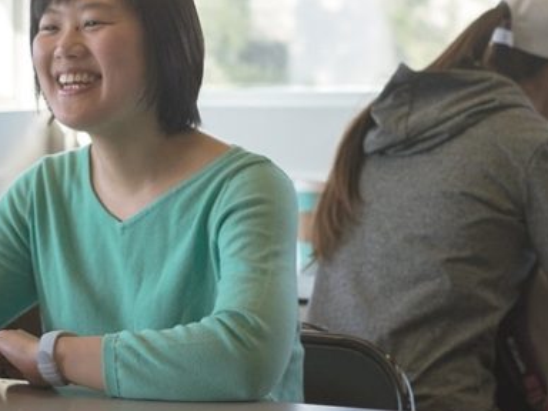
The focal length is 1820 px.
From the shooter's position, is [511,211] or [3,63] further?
[3,63]

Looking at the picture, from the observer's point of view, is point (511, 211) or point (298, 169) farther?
point (298, 169)

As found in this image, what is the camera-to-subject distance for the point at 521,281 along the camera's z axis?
3.05 meters

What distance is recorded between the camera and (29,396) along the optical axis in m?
2.11

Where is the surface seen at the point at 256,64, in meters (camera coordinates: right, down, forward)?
(-0.06, -0.44, 5.66)

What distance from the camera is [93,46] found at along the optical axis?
226cm

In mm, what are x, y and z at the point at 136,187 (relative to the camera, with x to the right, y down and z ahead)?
(-175, -23, 2304)

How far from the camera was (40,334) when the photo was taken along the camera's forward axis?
2443 mm

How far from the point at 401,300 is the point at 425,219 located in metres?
0.14

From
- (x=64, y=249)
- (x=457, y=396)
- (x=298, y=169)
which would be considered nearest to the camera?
(x=64, y=249)

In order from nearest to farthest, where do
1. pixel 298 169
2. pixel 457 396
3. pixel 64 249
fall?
pixel 64 249, pixel 457 396, pixel 298 169

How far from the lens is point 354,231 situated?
3.09m

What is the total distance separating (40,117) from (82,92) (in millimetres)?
3543

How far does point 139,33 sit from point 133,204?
22 cm

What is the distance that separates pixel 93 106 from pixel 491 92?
39.1 inches

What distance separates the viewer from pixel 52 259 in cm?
233

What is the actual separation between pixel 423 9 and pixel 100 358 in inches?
138

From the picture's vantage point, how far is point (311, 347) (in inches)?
99.7

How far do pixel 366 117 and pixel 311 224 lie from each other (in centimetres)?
28

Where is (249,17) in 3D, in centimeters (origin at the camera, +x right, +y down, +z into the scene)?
(-8, -59, 567)

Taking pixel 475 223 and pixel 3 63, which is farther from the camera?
pixel 3 63

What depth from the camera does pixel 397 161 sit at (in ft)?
10.2

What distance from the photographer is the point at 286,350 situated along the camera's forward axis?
6.96 ft
